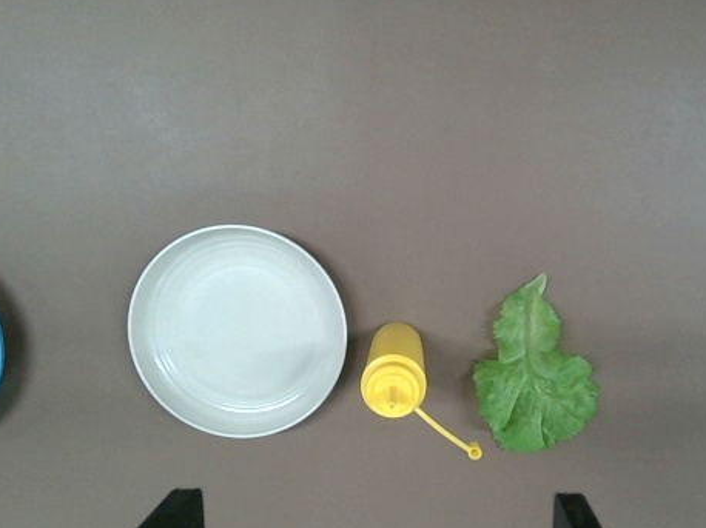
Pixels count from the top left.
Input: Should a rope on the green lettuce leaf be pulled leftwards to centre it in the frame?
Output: yes
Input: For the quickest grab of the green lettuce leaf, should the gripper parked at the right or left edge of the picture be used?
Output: right
